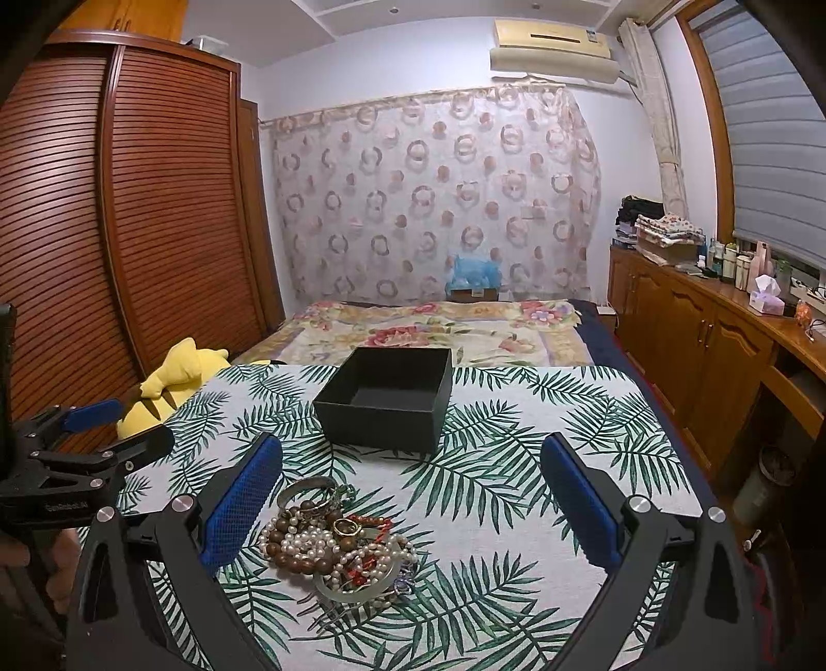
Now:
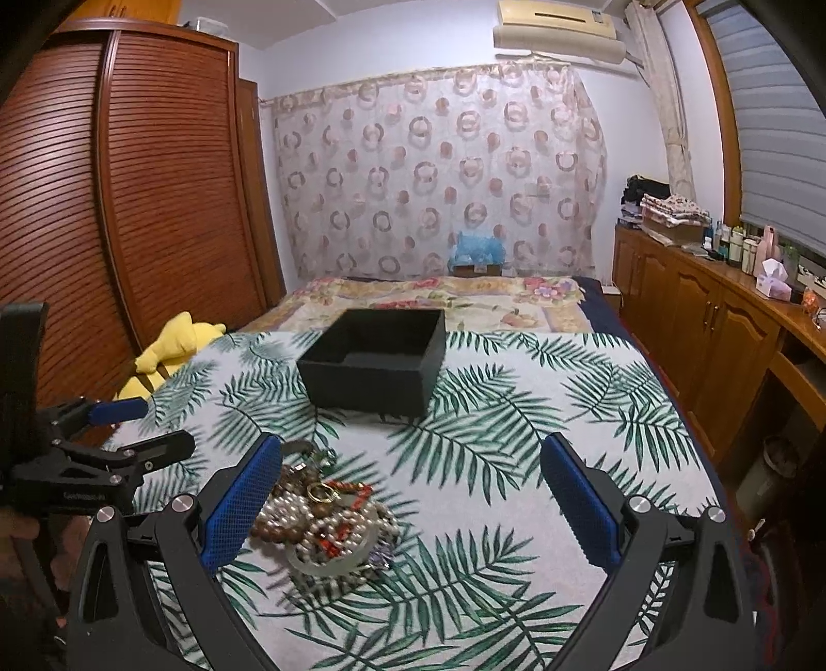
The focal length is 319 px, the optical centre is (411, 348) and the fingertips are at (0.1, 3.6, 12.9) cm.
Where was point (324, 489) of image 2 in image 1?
[347, 524]
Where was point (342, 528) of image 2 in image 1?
[367, 559]
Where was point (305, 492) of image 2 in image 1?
[329, 526]
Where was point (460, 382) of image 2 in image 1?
[467, 419]
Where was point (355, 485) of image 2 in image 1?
[375, 519]
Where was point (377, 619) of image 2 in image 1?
[402, 637]
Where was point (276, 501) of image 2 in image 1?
[302, 535]
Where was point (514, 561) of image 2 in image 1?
[522, 582]
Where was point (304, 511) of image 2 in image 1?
[330, 544]
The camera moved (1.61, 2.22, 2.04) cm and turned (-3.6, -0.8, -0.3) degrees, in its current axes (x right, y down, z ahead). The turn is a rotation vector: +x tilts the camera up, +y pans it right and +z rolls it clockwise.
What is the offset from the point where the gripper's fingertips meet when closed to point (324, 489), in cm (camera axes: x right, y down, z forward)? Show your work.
Same point in image 1: (347, 524)
Lens distortion: large, but it has little effect on this depth
Without the rotation = (347, 524) rotated by (3.6, 0.8, 0.3) degrees = (353, 498)
Disparity in x = 353 - 324 = 29 px
Pixels from centre = 353 - 411 = -58 px
Depth = (focal length * move right - pixels from centre * move ahead) / disparity = (319 * 1.61 - (-58) * 2.04) / 29 = (513.59 - (-118.32)) / 29 = 631.91 / 29 = 21.8 cm
Right of the camera ≈ -6.6 cm
Down from the camera ≈ 10.7 cm
Offset = (right, down, depth) - fingertips = (-6.6, 10.7, 21.8) - (0.1, 3.6, 12.9) = (-6.7, 7.1, 8.9) cm
Is that point where the fingertips would close? no
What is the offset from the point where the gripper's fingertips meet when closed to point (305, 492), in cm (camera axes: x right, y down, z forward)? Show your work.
Same point in image 1: (329, 526)
Lens distortion: large, but it has little effect on this depth
Without the rotation = (329, 526) rotated by (3.6, 0.8, 0.3) degrees = (335, 500)
Disparity in x = 335 - 305 = 30 px
Pixels from centre = 335 - 411 = -76 px
Depth = (focal length * move right - pixels from centre * move ahead) / disparity = (319 * 1.61 - (-76) * 2.04) / 30 = (513.59 - (-155.04)) / 30 = 668.63 / 30 = 22.3 cm
Right of the camera ≈ -8.3 cm
Down from the camera ≈ 11.4 cm
Offset = (right, down, depth) - fingertips = (-8.3, 11.4, 22.3) - (0.1, 3.6, 12.9) = (-8.4, 7.8, 9.4) cm
Is that point where the fingertips would close? no
